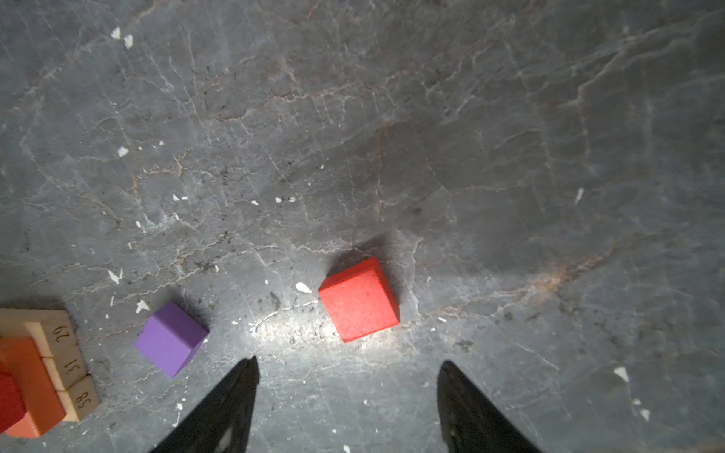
After spinning the image a half circle, would the purple cube at pixel <171, 338> lie right or left of centre?
=> right
To place a cup beside the red cube at pixel <359, 300> on the side away from the purple cube at pixel <171, 338>, should it go right or left of the red cube at pixel <359, 300> in the image?
=> right
